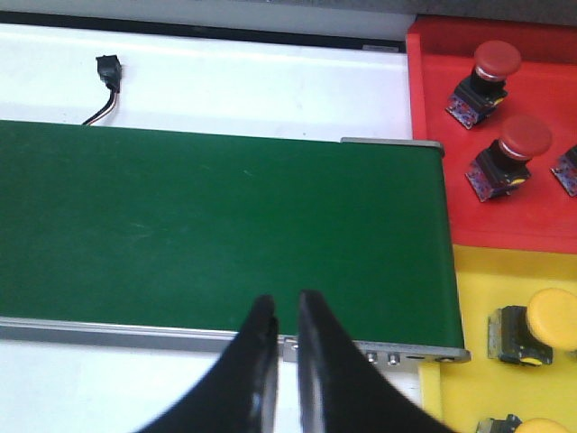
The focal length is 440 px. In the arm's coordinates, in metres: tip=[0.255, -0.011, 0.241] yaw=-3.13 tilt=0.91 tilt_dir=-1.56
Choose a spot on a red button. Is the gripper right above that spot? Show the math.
Red button: pixel (498, 58)
Spot straight below the gripper: (297, 410)
Gap right in the image: about 0.171 m
Gap up in the image: about 0.262 m
Image right, in the arm's axes = (cos(yaw), sin(yaw)) = (cos(-3.13), sin(-3.13)) = (-1.000, -0.012)
Image up, in the arm's axes = (-sin(yaw), cos(yaw)) = (0.012, -1.000)
Move = gap right * image right + gap up * image up = 0.171 * (-1.000, -0.012) + 0.262 * (0.012, -1.000) = (-0.168, -0.264) m
New position = tip + move = (0.255, -0.011) + (-0.168, -0.264) = (0.087, -0.275) m
Length of the move = sqrt((-0.168)^2 + (-0.264)^2) = 0.313 m
Lined up (within 0.02 m)? 0.313 >= 0.02, so no
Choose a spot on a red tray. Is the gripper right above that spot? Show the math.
Red tray: pixel (534, 218)
Spot straight below the gripper: (297, 410)
Gap right in the image: about 0.207 m
Gap up in the image: about 0.156 m
Image right, in the arm's axes = (cos(yaw), sin(yaw)) = (cos(-3.13), sin(-3.13)) = (-1.000, -0.012)
Image up, in the arm's axes = (-sin(yaw), cos(yaw)) = (0.012, -1.000)
Move = gap right * image right + gap up * image up = 0.207 * (-1.000, -0.012) + 0.156 * (0.012, -1.000) = (-0.205, -0.158) m
New position = tip + move = (0.255, -0.011) + (-0.205, -0.158) = (0.050, -0.169) m
Length of the move = sqrt((-0.205)^2 + (-0.158)^2) = 0.259 m
Lined up (within 0.02 m)? 0.259 >= 0.02, so no
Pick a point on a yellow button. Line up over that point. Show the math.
Yellow button: pixel (552, 308)
Spot straight below the gripper: (297, 410)
Gap right in the image: about 0.156 m
Gap up in the image: about 0.054 m
Image right, in the arm's axes = (cos(yaw), sin(yaw)) = (cos(-3.13), sin(-3.13)) = (-1.000, -0.012)
Image up, in the arm's axes = (-sin(yaw), cos(yaw)) = (0.012, -1.000)
Move = gap right * image right + gap up * image up = 0.156 * (-1.000, -0.012) + 0.054 * (0.012, -1.000) = (-0.155, -0.056) m
New position = tip + move = (0.255, -0.011) + (-0.155, -0.056) = (0.100, -0.067) m
Length of the move = sqrt((-0.155)^2 + (-0.056)^2) = 0.165 m
Lined up to begin with (within 0.02 m)? 0.165 >= 0.02, so no
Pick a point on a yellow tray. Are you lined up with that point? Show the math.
Yellow tray: pixel (481, 388)
Spot straight below the gripper: (297, 410)
Gap right in the image: about 0.132 m
Gap up in the image: about 0.021 m
Image right, in the arm's axes = (cos(yaw), sin(yaw)) = (cos(-3.13), sin(-3.13)) = (-1.000, -0.012)
Image up, in the arm's axes = (-sin(yaw), cos(yaw)) = (0.012, -1.000)
Move = gap right * image right + gap up * image up = 0.132 * (-1.000, -0.012) + 0.021 * (0.012, -1.000) = (-0.132, -0.023) m
New position = tip + move = (0.255, -0.011) + (-0.132, -0.023) = (0.123, -0.034) m
Length of the move = sqrt((-0.132)^2 + (-0.023)^2) = 0.134 m
Lined up (within 0.02 m)? 0.134 >= 0.02, so no
